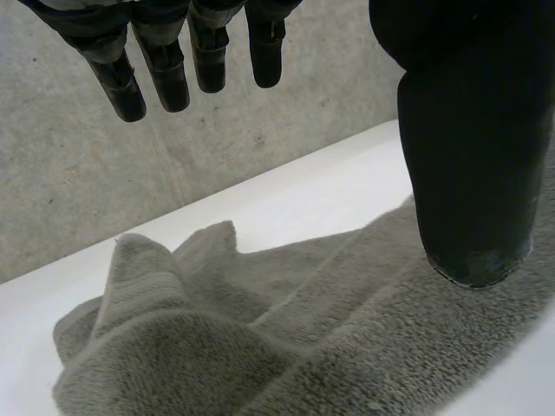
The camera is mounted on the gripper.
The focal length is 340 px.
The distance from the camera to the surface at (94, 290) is 18.1 in.
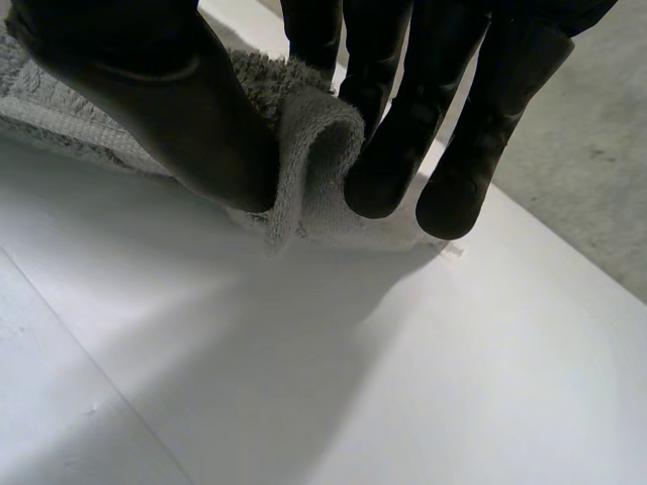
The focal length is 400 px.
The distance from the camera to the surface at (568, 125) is 19.6 in.
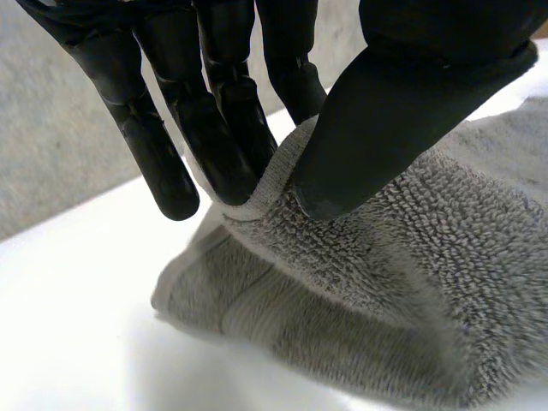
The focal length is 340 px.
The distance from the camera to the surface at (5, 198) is 20.2 in.
